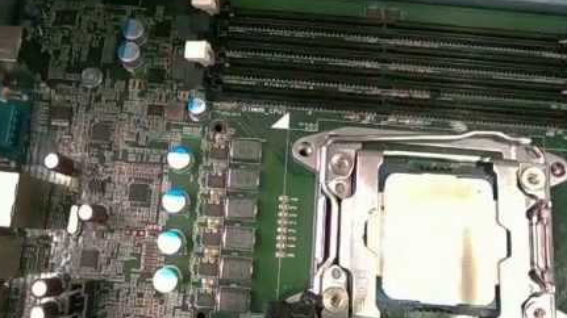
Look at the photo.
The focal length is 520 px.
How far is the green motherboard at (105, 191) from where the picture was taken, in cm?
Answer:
19 centimetres.
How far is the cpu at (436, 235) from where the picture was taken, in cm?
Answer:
18 centimetres.
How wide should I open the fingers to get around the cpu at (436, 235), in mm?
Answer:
45 millimetres.
